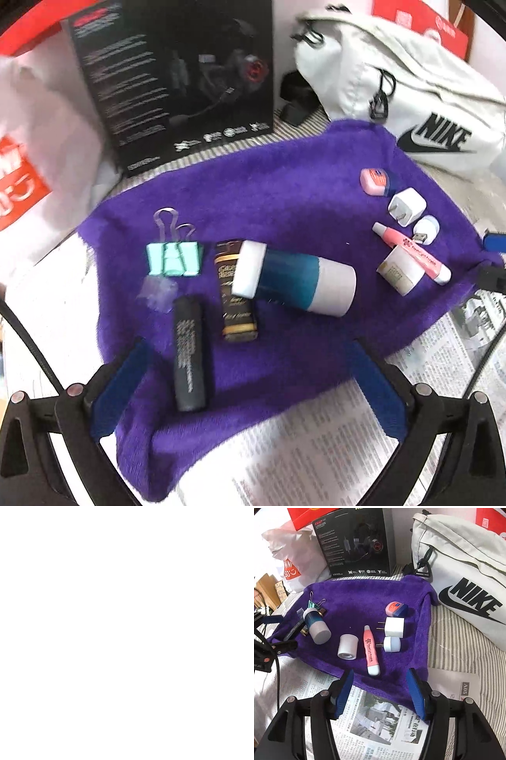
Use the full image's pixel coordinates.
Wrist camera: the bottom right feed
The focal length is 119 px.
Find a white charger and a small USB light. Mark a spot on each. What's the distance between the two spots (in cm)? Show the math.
White charger: pixel (394, 626), depth ≈ 17.7 cm
Small USB light: pixel (391, 644), depth ≈ 16.6 cm
Offset across the image ≈ 2.6 cm
Depth offset = 17.7 − 16.6 = 1.1 cm
Distance = √(offset across the image² + depth offset²) = √(2.6² + 1.1²) = 2.8 cm
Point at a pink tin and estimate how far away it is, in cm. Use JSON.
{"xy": [395, 608], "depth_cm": 20.4}
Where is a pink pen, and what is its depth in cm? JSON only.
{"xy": [370, 648], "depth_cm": 17.8}
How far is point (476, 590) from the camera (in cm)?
13.1
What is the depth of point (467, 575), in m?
0.132
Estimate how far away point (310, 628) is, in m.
0.187
